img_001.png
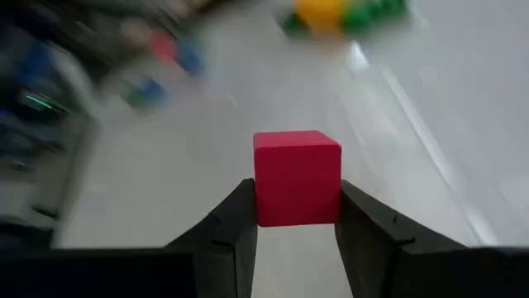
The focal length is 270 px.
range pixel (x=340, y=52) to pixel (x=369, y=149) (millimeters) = 133
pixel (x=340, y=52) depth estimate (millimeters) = 308
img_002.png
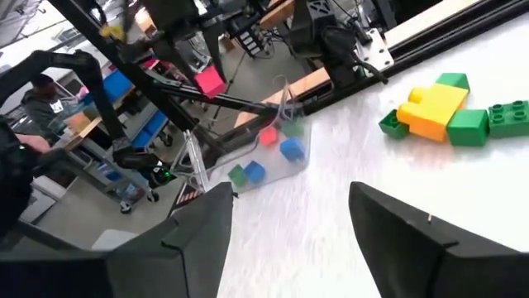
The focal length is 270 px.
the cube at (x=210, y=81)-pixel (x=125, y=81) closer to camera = cube at (x=210, y=81)
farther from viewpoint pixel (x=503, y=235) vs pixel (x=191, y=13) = pixel (x=191, y=13)
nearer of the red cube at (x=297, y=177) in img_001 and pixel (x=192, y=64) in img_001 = red cube at (x=297, y=177) in img_001
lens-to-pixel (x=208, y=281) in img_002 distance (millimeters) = 74
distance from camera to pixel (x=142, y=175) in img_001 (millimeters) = 375
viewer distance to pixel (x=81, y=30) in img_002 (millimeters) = 511
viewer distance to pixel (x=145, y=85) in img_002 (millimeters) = 581
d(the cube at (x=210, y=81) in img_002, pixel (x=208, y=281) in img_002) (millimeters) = 334
